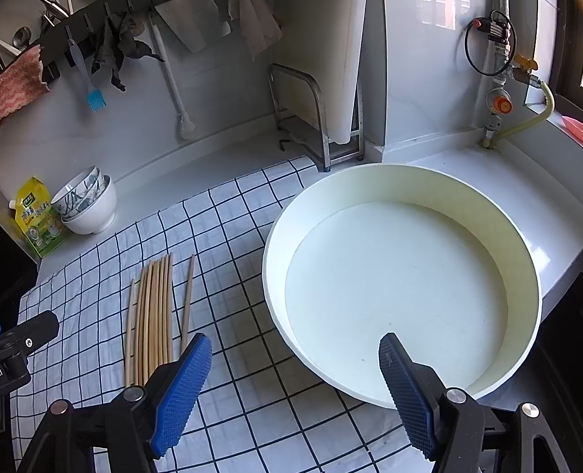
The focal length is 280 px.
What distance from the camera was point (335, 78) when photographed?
33.9cm

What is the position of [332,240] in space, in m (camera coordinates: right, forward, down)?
(0.049, 0.335, 0.004)

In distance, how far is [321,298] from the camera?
284mm

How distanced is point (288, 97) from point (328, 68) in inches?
6.63

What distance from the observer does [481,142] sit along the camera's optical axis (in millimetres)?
496

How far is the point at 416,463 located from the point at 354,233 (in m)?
0.270

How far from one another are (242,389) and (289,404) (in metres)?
0.052

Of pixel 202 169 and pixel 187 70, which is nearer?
pixel 187 70

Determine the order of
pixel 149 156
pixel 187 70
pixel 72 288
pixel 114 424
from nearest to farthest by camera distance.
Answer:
pixel 114 424 < pixel 72 288 < pixel 187 70 < pixel 149 156

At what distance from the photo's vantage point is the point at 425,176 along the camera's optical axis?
1.071 feet

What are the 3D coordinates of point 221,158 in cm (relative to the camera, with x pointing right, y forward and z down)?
(-14.7, 56.5, -16.8)

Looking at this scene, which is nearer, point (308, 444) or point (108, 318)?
point (308, 444)

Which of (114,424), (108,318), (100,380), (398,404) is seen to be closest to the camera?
(114,424)

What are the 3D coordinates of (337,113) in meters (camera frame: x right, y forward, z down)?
(0.065, 0.368, -0.177)

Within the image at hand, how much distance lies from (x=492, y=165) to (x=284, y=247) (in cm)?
46.7

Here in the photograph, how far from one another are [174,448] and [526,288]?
413mm

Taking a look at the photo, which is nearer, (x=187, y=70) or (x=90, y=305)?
(x=90, y=305)

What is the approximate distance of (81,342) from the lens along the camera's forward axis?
1.024 feet

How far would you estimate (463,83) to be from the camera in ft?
1.301

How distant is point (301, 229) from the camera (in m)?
0.334

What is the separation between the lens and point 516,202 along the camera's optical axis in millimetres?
375

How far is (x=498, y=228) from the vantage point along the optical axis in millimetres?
268

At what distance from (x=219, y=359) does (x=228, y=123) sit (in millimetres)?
484
